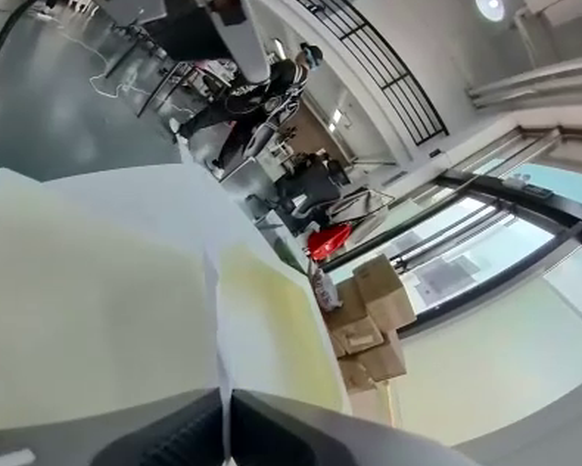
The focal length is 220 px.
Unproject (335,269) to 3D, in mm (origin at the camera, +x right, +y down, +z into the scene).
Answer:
(600, 470, 3007)

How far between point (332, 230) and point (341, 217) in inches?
8.37

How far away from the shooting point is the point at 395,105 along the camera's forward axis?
4079 mm

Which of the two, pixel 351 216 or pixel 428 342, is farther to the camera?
pixel 351 216

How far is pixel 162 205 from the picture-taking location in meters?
0.288

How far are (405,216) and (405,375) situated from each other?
7.965 ft

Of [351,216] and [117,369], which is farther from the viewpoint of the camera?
[351,216]

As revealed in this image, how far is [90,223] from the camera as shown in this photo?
169mm

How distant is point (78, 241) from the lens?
0.148 meters

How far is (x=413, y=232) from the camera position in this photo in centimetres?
262.8

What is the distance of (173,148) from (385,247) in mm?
2586

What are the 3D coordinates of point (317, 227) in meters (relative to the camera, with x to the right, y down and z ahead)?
(0.353, -0.071, 3.045)

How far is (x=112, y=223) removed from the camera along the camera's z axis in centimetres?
19.4

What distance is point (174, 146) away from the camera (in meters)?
1.969

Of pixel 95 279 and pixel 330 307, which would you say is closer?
pixel 95 279

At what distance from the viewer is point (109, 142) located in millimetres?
1241

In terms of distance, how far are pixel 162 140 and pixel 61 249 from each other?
85.85 inches
